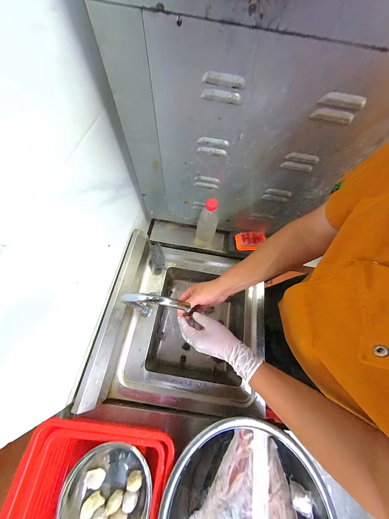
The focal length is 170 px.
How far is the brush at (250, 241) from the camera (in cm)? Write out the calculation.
Edges: (234, 240), (265, 238)
True size across the view ≈ 11.4 cm
Size in pixels = √((265 − 234)² + (240 − 238)²) = 31 px
Distance = focal length × true size ÷ size in pixels = 170 × 11.4 ÷ 31 = 62.5 cm
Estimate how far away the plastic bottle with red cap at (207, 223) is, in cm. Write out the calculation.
Edges: (213, 198), (201, 247)
True size across the view ≈ 17.5 cm
Size in pixels = √((213 − 201)² + (247 − 198)²) = 50 px
Distance = focal length × true size ÷ size in pixels = 170 × 17.5 ÷ 50 = 59.5 cm
